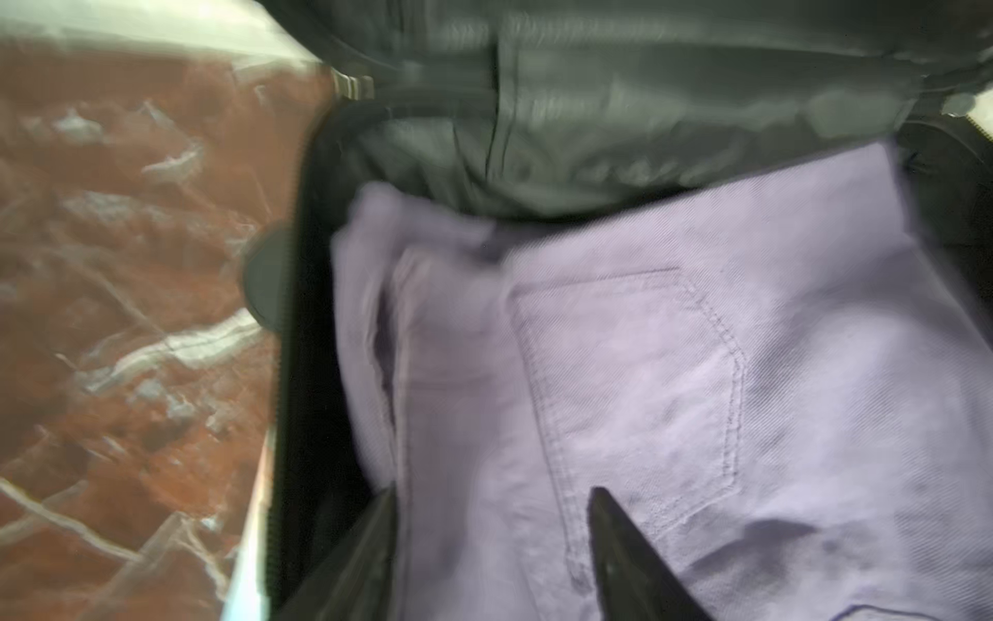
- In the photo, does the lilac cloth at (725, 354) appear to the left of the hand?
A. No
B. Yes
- A
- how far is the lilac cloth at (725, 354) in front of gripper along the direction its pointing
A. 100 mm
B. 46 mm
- A
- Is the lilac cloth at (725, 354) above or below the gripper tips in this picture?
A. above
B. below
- A
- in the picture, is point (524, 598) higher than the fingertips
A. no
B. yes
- A
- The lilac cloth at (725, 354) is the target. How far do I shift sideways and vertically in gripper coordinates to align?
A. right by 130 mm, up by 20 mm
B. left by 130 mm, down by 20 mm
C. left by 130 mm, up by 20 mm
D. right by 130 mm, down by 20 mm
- D
